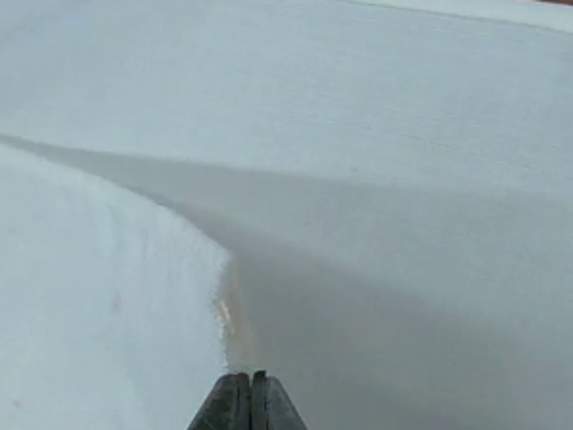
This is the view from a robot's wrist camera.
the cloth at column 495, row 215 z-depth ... 23.9 cm
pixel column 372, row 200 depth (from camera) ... 25.6 cm
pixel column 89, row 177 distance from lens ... 30.4 cm
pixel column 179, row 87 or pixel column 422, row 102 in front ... pixel column 422, row 102
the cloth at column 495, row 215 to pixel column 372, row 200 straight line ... 4.0 cm
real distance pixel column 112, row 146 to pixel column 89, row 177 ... 1.5 cm
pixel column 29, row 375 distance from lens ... 30.2 cm
